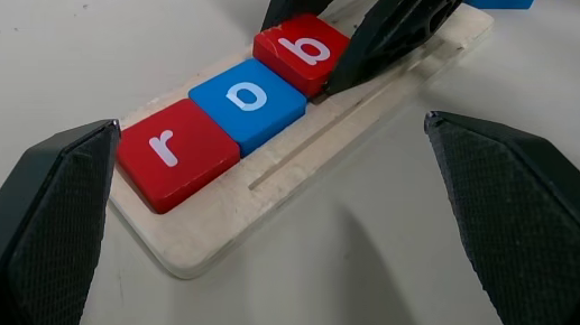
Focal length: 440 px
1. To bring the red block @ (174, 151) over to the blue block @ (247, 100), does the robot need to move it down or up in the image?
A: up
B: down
A: up
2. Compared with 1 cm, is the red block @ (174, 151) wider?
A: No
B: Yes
B: Yes
